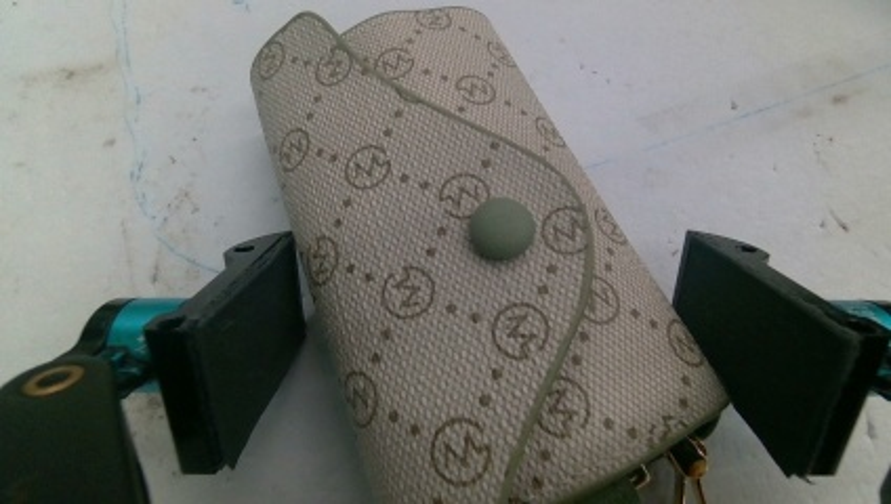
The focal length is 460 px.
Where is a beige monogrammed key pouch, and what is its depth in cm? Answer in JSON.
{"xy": [528, 376], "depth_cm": 6.4}
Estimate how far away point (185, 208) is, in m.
0.109
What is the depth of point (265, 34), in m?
0.134
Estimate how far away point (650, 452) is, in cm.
6.5
